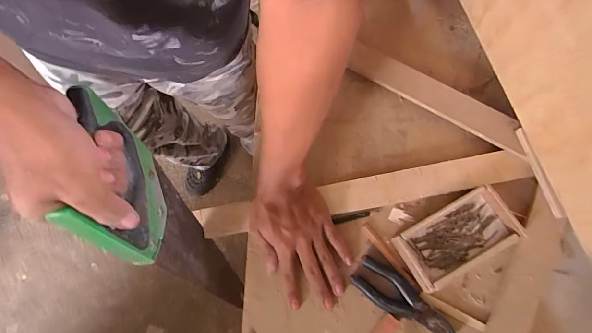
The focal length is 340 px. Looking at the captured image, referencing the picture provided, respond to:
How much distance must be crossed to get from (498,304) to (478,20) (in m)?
0.383

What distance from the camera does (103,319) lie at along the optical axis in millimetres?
1131

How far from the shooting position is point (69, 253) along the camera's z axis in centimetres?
120.9

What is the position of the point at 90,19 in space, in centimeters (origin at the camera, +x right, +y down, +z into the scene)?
(-19.7, -14.1, 33.0)

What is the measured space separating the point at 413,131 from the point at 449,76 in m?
0.104

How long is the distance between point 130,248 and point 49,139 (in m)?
0.123

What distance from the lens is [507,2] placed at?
414 millimetres

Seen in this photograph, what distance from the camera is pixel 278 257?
439mm

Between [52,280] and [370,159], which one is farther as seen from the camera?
[52,280]

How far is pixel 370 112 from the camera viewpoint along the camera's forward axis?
511 mm

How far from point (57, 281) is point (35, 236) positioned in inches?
7.26

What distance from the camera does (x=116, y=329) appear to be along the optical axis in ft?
3.630

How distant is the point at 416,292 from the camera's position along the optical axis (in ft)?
1.431

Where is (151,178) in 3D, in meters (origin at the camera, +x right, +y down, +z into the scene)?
(-0.154, 0.013, 0.361)

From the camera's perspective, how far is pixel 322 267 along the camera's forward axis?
0.451 metres

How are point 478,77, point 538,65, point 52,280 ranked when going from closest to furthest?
point 538,65 < point 478,77 < point 52,280

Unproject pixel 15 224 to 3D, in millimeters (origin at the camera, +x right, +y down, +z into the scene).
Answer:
(-997, 206, 1215)

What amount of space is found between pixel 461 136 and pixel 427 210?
0.120 metres

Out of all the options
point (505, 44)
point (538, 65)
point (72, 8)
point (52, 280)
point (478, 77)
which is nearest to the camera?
point (72, 8)

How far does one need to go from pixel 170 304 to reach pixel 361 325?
0.867 m

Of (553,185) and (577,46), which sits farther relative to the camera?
(553,185)

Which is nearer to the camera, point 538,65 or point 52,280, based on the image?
point 538,65

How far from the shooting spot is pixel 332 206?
1.523 feet
